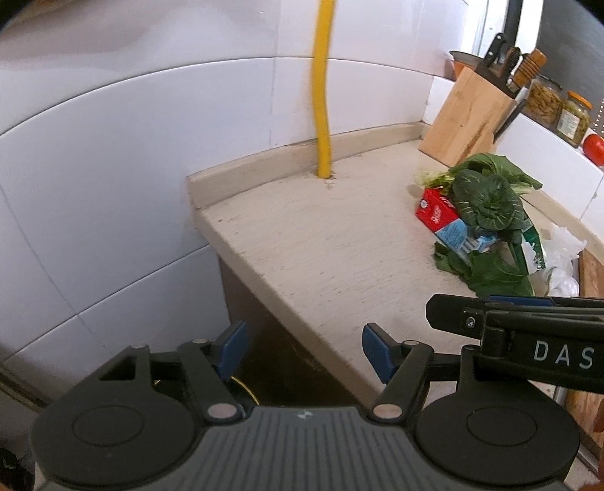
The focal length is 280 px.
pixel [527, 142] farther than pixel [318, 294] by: 164 mm
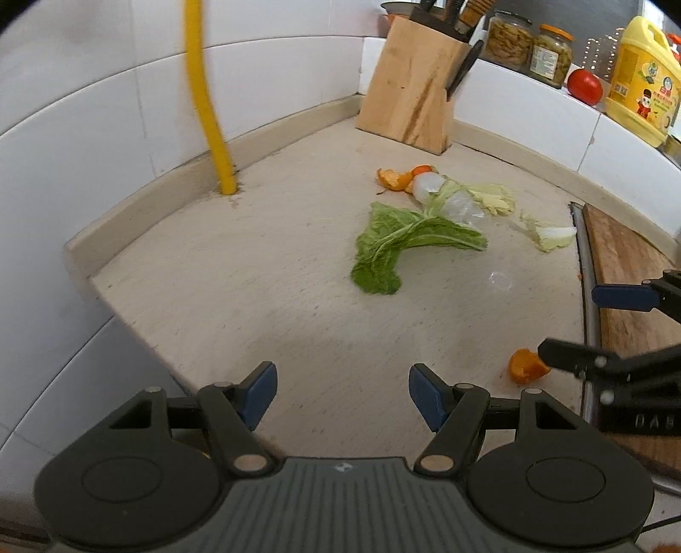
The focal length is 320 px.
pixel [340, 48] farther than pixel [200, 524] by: 379 mm
